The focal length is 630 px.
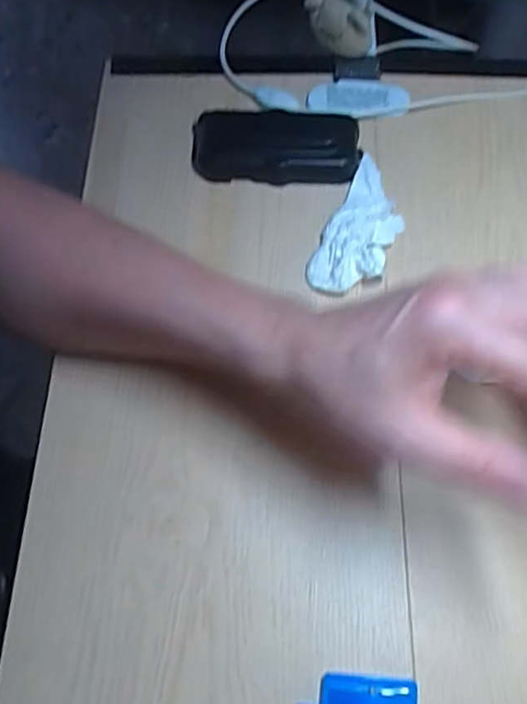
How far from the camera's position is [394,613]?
0.318m

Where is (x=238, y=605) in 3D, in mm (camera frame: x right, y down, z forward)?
(-10, 124, 329)

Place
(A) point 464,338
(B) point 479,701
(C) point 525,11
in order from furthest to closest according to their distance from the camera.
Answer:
(C) point 525,11 > (B) point 479,701 > (A) point 464,338

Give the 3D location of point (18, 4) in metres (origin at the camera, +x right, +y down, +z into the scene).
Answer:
(-0.552, -0.795, 1.433)

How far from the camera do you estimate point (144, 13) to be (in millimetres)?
1488

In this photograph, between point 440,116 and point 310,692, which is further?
point 440,116

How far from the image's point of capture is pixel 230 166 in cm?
40.3

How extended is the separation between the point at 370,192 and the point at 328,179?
2.9 centimetres

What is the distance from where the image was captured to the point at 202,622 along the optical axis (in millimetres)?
328

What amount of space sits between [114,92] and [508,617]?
0.415m

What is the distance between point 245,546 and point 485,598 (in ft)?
0.407

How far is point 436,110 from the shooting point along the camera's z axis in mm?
423

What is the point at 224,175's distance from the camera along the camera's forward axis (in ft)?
1.341

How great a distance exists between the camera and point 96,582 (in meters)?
0.336

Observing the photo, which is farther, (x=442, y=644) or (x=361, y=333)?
(x=442, y=644)

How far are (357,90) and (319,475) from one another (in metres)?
0.270

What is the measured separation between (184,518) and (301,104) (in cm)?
27.9

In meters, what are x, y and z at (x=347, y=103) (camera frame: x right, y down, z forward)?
(0.060, -0.178, 0.427)

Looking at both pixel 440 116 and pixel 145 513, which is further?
pixel 440 116

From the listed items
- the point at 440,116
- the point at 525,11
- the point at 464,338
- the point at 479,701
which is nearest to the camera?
the point at 464,338

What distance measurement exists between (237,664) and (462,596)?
11.4 centimetres

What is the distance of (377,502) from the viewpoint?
331 mm

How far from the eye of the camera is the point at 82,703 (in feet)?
1.054
